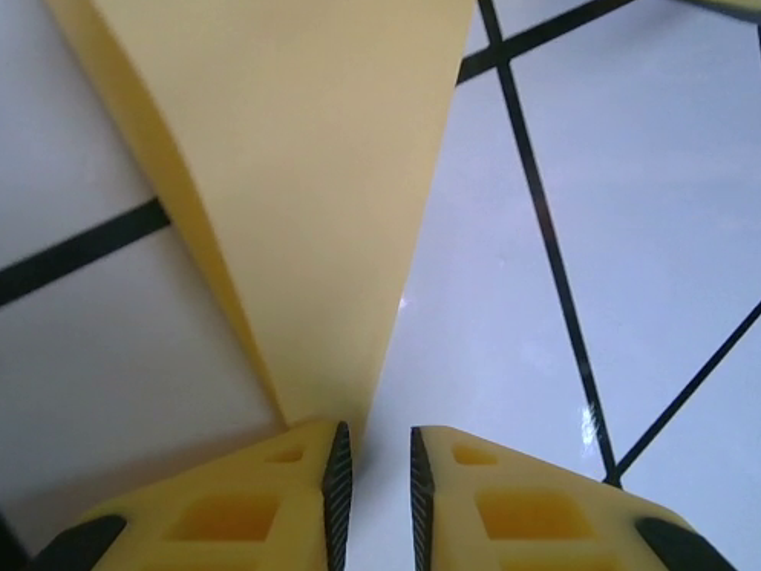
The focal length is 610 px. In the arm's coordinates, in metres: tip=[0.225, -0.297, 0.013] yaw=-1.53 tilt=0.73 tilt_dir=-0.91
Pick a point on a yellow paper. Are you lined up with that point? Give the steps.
Yellow paper: at (262, 17)
Spot straight below the gripper: (359, 440)
Error right in the picture ~ -0.017 m
Error up in the picture ~ 0.064 m
Picture right, in the arm's axes = (cos(yaw), sin(yaw)) = (cos(-1.53), sin(-1.53)) = (0.041, -0.999)
Picture up, in the arm's axes = (-sin(yaw), cos(yaw)) = (0.999, 0.041)
Move = error right * picture right + error up * picture up = -0.017 * (0.041, -0.999) + 0.064 * (0.999, 0.041) = (0.063, 0.020) m
Target = tip + move = (0.225, -0.297) + (0.063, 0.020) = (0.288, -0.277) m
Length of the move = sqrt(0.063**2 + 0.020**2) = 0.066 m
Lined up (within 0.02 m)? 0.066 >= 0.02, so no
